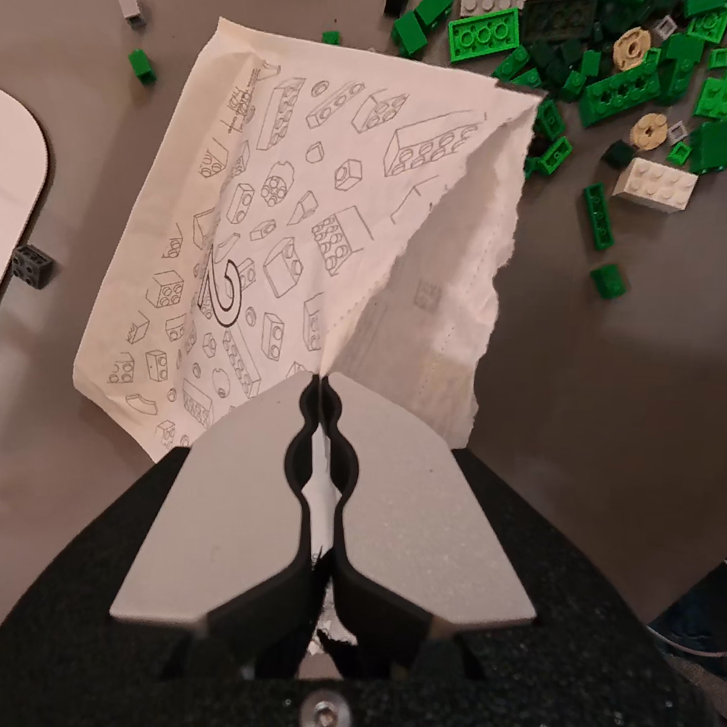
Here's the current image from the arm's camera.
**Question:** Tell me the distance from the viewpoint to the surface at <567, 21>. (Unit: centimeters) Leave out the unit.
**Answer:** 23.9

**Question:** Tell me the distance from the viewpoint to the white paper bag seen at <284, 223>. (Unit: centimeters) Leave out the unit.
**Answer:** 16.1

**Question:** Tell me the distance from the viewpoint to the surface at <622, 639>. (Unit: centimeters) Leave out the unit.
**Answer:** 6.1

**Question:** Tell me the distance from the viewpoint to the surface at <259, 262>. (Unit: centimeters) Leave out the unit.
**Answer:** 16.4

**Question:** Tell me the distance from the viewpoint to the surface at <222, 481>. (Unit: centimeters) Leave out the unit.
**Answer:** 8.2

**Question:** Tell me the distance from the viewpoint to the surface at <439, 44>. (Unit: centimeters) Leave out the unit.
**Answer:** 24.1

